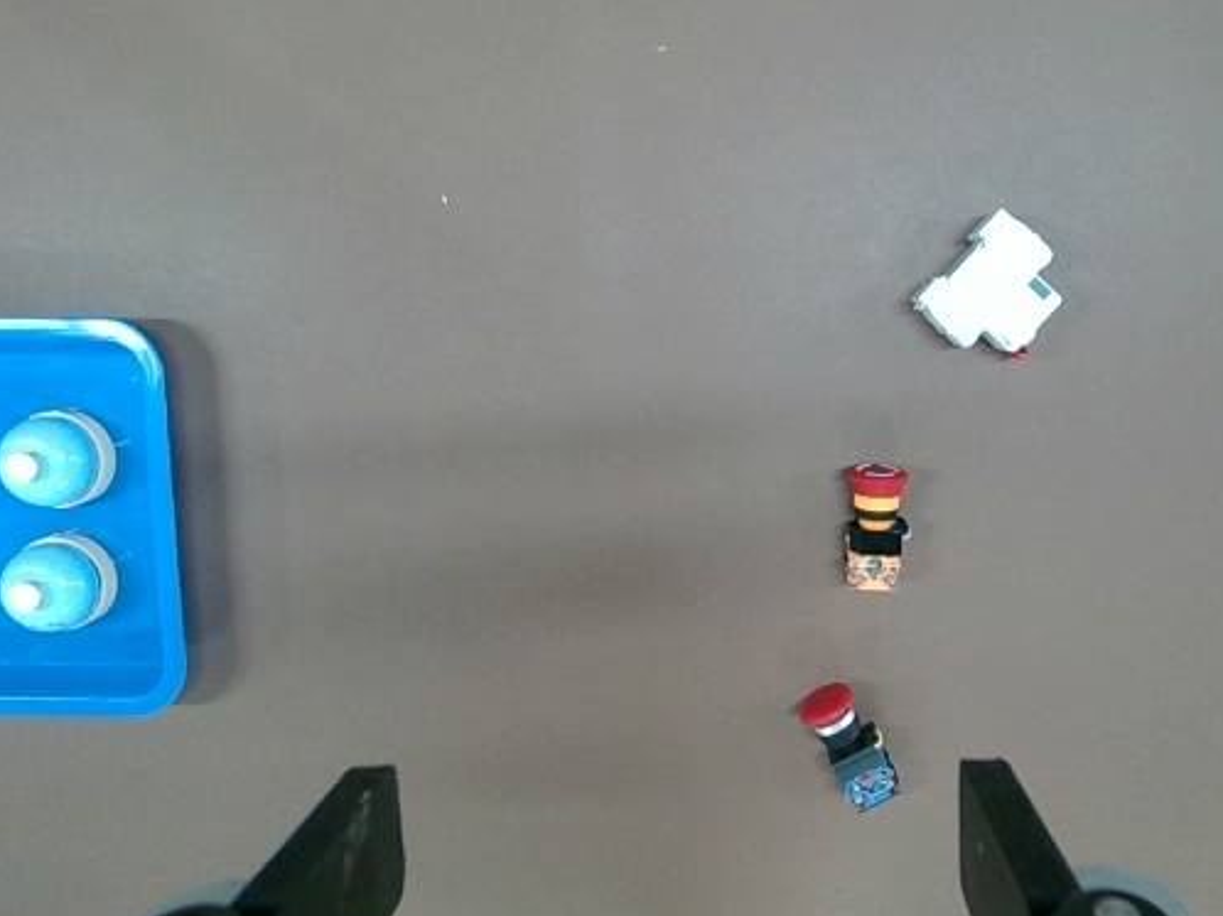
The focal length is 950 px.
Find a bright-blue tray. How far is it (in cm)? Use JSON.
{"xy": [18, 369], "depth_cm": 62.2}
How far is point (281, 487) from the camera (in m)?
0.635
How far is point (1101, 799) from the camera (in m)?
0.650
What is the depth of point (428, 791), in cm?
66.2
